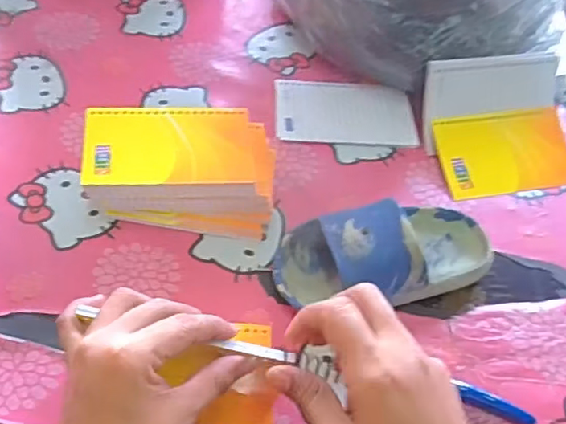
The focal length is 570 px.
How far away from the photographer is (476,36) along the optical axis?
553 mm

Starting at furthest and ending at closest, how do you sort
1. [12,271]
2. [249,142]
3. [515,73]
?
[515,73] > [249,142] > [12,271]

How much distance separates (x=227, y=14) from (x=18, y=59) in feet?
0.764

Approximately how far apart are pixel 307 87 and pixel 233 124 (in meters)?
0.136

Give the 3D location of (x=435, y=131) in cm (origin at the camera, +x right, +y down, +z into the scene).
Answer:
(13.7, -7.3, 56.0)

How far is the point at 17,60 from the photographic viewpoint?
1.840ft

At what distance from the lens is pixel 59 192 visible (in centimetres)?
47.2

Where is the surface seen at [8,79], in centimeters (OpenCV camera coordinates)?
(-26.9, -13.0, 54.2)

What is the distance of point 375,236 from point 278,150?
0.484 feet

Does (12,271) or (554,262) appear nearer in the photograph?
(12,271)

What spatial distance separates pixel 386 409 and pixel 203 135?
266 millimetres

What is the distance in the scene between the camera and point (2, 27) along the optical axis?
0.588 metres

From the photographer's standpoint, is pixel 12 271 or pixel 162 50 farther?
pixel 162 50

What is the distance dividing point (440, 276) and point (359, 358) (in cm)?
20.0

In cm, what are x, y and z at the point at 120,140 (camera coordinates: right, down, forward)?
(-12.7, -5.6, 44.1)

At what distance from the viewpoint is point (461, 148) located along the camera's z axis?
558 mm

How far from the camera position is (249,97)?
0.576 m

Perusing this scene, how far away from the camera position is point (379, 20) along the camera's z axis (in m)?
0.543

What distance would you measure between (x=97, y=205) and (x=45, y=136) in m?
0.095

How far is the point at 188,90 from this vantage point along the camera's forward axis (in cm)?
57.3

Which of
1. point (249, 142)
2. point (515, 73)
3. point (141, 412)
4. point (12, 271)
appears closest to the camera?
point (141, 412)

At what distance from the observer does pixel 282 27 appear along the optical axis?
2.162 ft
